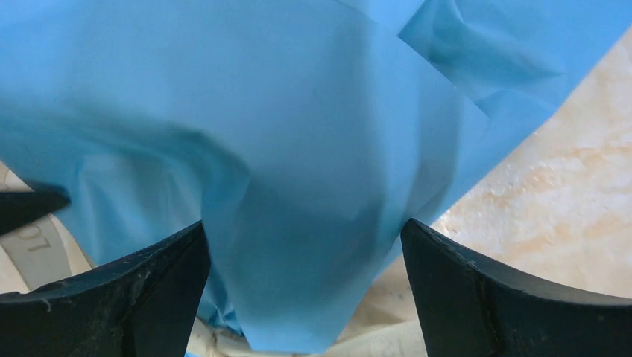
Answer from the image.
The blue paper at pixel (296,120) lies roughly 4.8cm from the fingertips.
